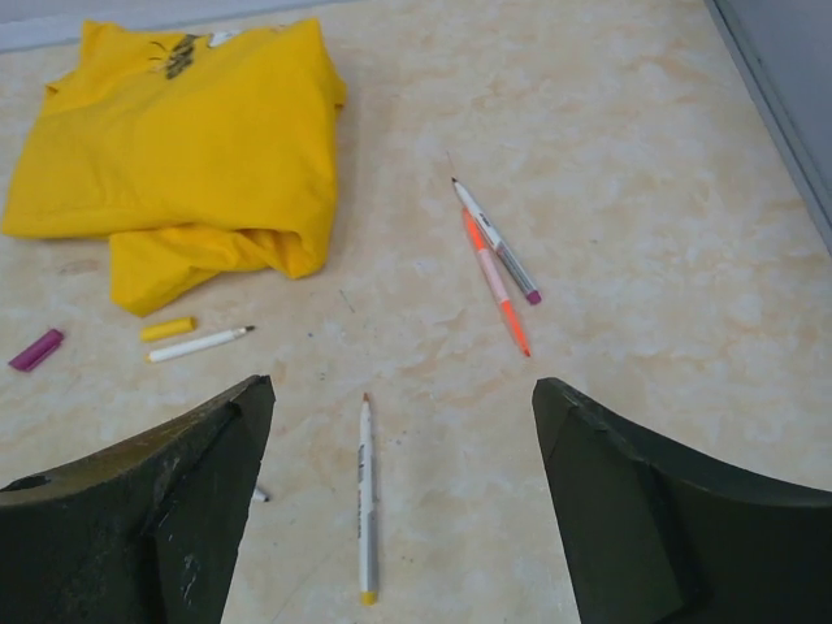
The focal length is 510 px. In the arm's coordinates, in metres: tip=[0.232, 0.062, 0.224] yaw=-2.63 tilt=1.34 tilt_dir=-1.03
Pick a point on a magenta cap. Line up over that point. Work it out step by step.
Magenta cap: at (27, 360)
Where the gripper would land: (443, 489)
Error right in the picture ≈ -0.328 m
Error up in the picture ≈ 0.099 m
Picture right, in the arm's axes = (cos(yaw), sin(yaw)) = (cos(-2.63), sin(-2.63)) = (-0.872, -0.490)
Picture up, in the arm's axes = (-sin(yaw), cos(yaw)) = (0.490, -0.872)
Move = error right × picture right + error up × picture up = -0.328 × (-0.872, -0.490) + 0.099 × (0.490, -0.872) = (0.335, 0.074) m
Target = tip + move = (0.232, 0.062) + (0.335, 0.074) = (0.567, 0.136) m
Length of the move = √(0.335² + 0.074²) = 0.343 m
Lined up before the move (within 0.02 m)? 0.343 ≥ 0.02, so no
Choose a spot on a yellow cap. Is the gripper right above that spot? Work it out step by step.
Yellow cap: at (180, 325)
Where the gripper would land: (443, 489)
Error right in the picture ≈ -0.204 m
Error up in the picture ≈ 0.124 m
Picture right, in the arm's axes = (cos(yaw), sin(yaw)) = (cos(-2.63), sin(-2.63)) = (-0.872, -0.490)
Picture up, in the arm's axes = (-sin(yaw), cos(yaw)) = (0.490, -0.872)
Move = error right × picture right + error up × picture up = -0.204 × (-0.872, -0.490) + 0.124 × (0.490, -0.872) = (0.239, -0.008) m
Target = tip + move = (0.232, 0.062) + (0.239, -0.008) = (0.471, 0.054) m
Length of the move = √(0.239² + (-0.008)²) = 0.239 m
Lined up (within 0.02 m)? 0.239 ≥ 0.02, so no
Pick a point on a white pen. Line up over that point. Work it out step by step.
White pen: at (217, 338)
Where the gripper would land: (443, 489)
Error right in the picture ≈ -0.174 m
Error up in the picture ≈ 0.114 m
Picture right, in the arm's axes = (cos(yaw), sin(yaw)) = (cos(-2.63), sin(-2.63)) = (-0.872, -0.490)
Picture up, in the arm's axes = (-sin(yaw), cos(yaw)) = (0.490, -0.872)
Move = error right × picture right + error up × picture up = -0.174 × (-0.872, -0.490) + 0.114 × (0.490, -0.872) = (0.208, -0.014) m
Target = tip + move = (0.232, 0.062) + (0.208, -0.014) = (0.440, 0.048) m
Length of the move = √(0.208² + (-0.014)²) = 0.208 m
Lined up before the move (within 0.02 m)? 0.208 ≥ 0.02, so no
